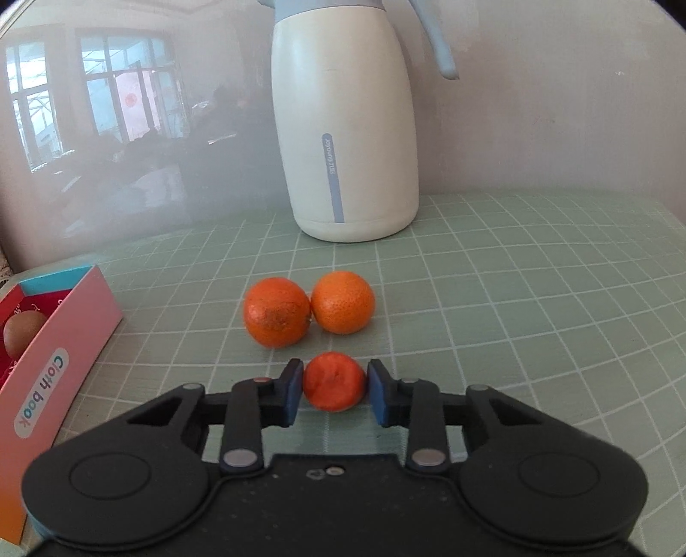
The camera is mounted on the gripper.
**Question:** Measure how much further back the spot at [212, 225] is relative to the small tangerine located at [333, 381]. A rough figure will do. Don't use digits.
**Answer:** two hundred forty-five millimetres

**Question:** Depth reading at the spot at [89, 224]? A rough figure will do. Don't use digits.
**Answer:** four hundred nine millimetres

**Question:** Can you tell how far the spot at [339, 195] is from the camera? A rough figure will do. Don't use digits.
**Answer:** two hundred fifty-three millimetres

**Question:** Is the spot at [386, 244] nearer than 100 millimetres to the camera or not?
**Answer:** no

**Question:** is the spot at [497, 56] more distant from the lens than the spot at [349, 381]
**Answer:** yes

